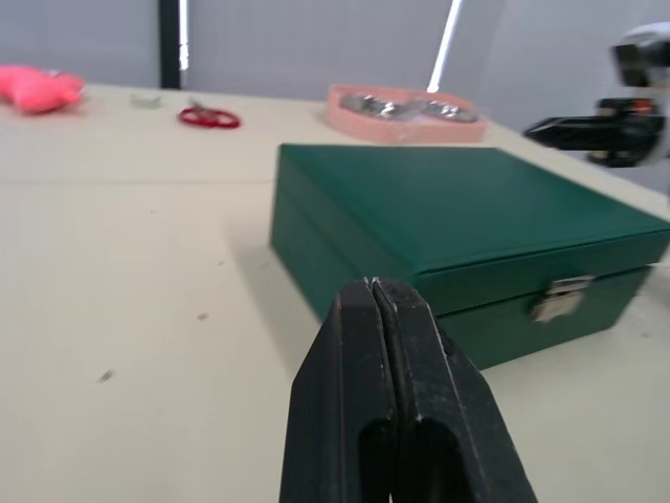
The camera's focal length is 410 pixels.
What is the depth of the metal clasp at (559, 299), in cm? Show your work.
Real span ≈ 3.3 cm
Endpoints: (543, 321), (579, 276)
Span in the image = √((579 - 543)² + (321 - 276)²) = 58 px
Distance = focal length × real span / span in the image = 410 × 3.3 / 58 = 23.3 cm
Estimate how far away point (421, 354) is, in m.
0.065
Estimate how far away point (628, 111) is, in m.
0.362
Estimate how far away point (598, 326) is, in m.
0.289
